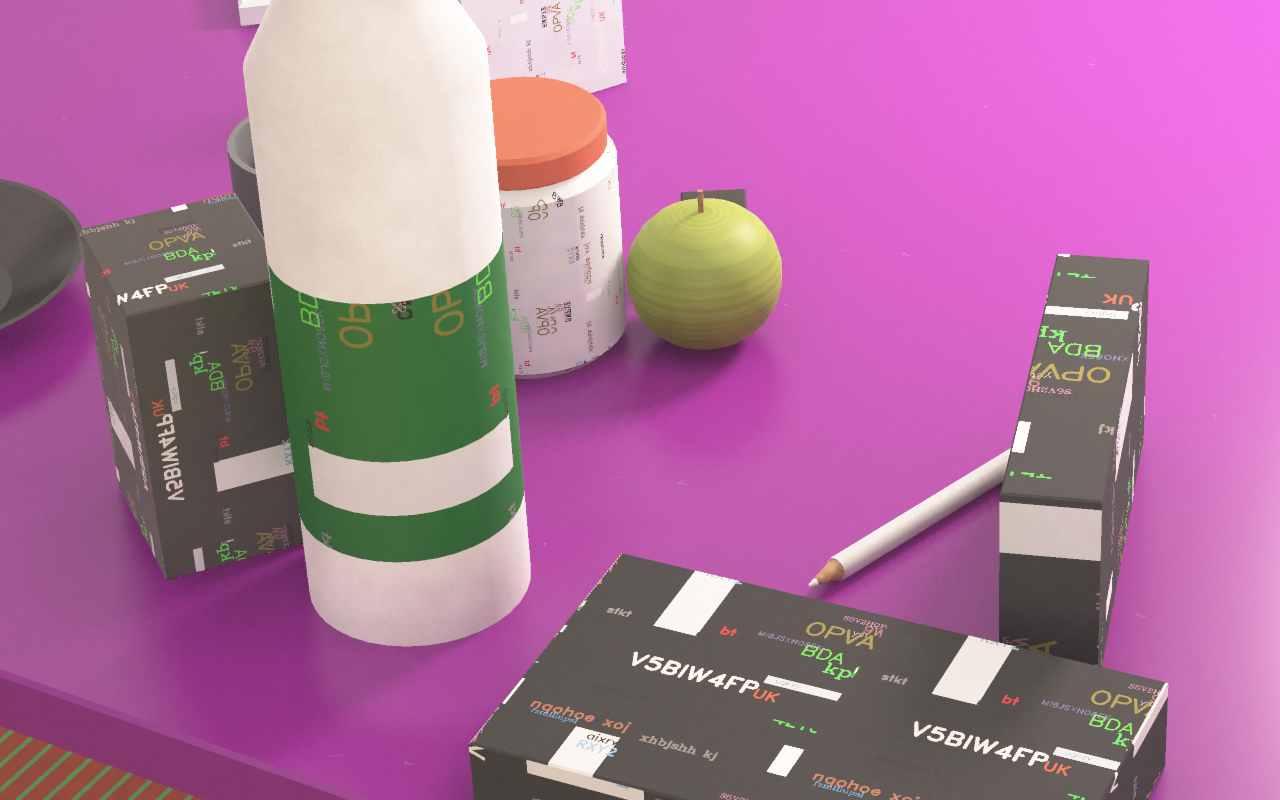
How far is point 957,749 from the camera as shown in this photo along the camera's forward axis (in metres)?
1.214

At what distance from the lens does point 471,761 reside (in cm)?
123.5

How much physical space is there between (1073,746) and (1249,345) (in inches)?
13.24

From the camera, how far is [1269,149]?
163.7 cm

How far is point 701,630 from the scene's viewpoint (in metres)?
1.279

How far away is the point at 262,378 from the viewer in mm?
1360

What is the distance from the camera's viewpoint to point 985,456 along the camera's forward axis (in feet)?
4.706

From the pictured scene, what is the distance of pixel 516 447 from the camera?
1.338 m

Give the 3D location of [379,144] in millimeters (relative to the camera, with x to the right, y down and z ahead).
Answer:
(-92, -90, 1226)

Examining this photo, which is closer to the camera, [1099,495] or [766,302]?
[1099,495]

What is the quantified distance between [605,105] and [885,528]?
1.309 feet

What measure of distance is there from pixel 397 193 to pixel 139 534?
0.822ft

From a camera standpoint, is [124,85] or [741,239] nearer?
[741,239]

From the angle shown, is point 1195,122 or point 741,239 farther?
point 1195,122

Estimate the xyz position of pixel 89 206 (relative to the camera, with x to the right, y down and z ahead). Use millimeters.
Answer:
(-260, -91, 1649)

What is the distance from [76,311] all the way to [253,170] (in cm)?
15.7

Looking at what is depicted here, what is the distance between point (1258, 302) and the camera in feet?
4.999
